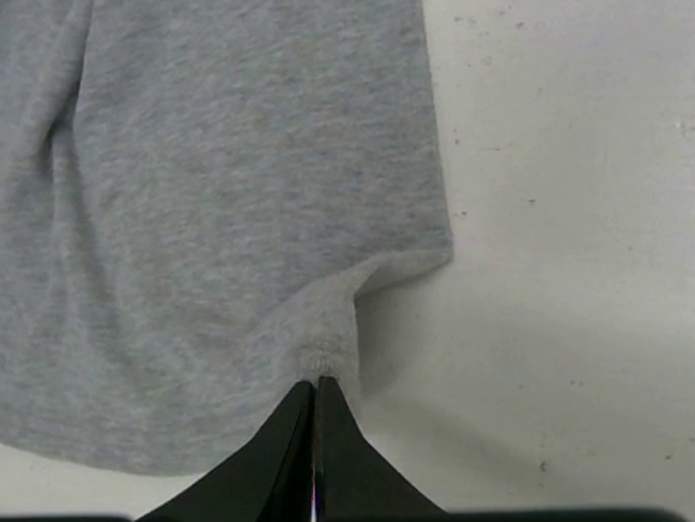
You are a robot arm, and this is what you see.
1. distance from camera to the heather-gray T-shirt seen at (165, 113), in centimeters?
24.7cm, roughly.
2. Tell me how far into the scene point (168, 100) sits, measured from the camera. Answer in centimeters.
Its depth is about 24.7cm.
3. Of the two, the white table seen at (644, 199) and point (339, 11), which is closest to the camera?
The nearer one is the white table seen at (644, 199).
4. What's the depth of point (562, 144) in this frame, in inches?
I'd say 6.8in.
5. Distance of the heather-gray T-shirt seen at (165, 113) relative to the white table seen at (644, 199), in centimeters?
Close to 16.6cm.
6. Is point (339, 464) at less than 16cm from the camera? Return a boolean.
true
